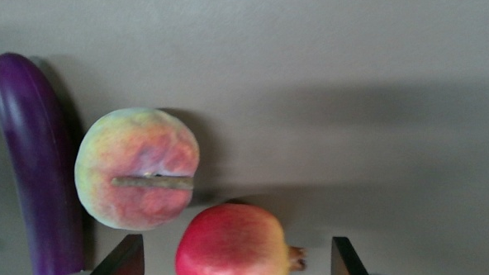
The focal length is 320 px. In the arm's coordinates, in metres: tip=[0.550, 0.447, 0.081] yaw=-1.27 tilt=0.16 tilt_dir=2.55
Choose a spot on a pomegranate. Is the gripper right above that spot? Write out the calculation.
Pomegranate: pixel (233, 263)
Where the gripper would land: (260, 181)
Error right in the picture ≈ -0.008 m
Error up in the picture ≈ -0.026 m
Picture right, in the arm's axes = (cos(yaw), sin(yaw)) = (cos(-1.27), sin(-1.27)) = (0.296, -0.955)
Picture up, in the arm's axes = (-sin(yaw), cos(yaw)) = (0.955, 0.296)
Move = error right × picture right + error up × picture up = -0.008 × (0.296, -0.955) + (-0.026) × (0.955, 0.296) = (-0.027, 0.000) m
New position = tip + move = (0.550, 0.447) + (-0.027, 0.000) = (0.523, 0.447) m
Distance to move = √((-0.027)² + 0.000²) = 0.027 m
Lined up (within 0.02 m)? 0.027 ≥ 0.02, so no
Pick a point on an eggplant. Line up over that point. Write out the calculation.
Eggplant: pixel (36, 168)
Where the gripper would land: (260, 181)
Error right in the picture ≈ -0.155 m
Error up in the picture ≈ 0.018 m
Picture right, in the arm's axes = (cos(yaw), sin(yaw)) = (cos(-1.27), sin(-1.27)) = (0.296, -0.955)
Picture up, in the arm's axes = (-sin(yaw), cos(yaw)) = (0.955, 0.296)
Move = error right × picture right + error up × picture up = -0.155 × (0.296, -0.955) + 0.018 × (0.955, 0.296) = (-0.029, 0.153) m
New position = tip + move = (0.550, 0.447) + (-0.029, 0.153) = (0.521, 0.600) m
Distance to move = √((-0.029)² + 0.153²) = 0.156 m
Already lined up (within 0.02 m)? 0.156 ≥ 0.02, so no
